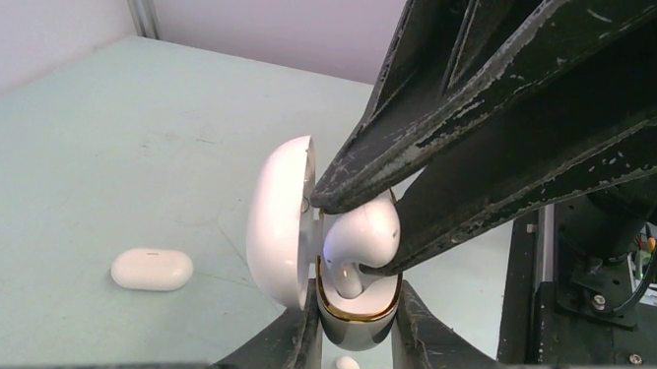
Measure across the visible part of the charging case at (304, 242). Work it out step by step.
Actual span ≈ 5.4 cm
Endpoints: (259, 174), (373, 346)
Span in pixels = √((373 - 259)² + (346 - 174)²) = 206 px
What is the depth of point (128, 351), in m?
0.327
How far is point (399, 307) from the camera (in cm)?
11.3
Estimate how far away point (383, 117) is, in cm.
10.6
